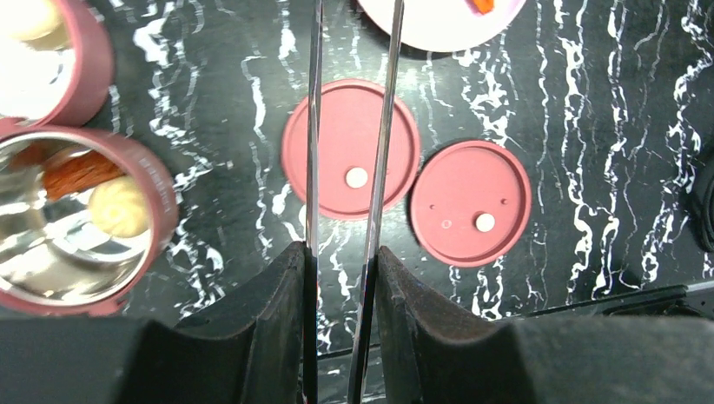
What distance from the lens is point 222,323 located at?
7.0cm

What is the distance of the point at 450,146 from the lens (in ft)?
1.35

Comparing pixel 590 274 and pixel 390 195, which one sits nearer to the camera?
pixel 390 195

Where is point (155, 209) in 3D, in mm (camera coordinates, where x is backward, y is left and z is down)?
(-289, 159, 6)

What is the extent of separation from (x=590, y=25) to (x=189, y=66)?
17.23 inches

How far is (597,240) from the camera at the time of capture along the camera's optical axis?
48.7cm

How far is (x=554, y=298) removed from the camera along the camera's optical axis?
491 millimetres

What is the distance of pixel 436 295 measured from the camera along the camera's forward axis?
0.09m

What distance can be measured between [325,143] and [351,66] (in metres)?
0.08

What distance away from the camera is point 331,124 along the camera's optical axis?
390 millimetres

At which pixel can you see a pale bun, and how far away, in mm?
[120, 206], 327 mm

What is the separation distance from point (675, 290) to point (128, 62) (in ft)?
2.40

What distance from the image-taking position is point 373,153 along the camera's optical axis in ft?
1.32

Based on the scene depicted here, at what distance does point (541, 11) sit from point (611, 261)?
325mm

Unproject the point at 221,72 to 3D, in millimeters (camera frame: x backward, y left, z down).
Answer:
(-362, 132, -126)

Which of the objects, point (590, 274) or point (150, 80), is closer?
point (150, 80)

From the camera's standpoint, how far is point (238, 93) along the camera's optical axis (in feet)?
1.21

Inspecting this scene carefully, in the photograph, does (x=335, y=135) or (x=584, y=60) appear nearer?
(x=335, y=135)
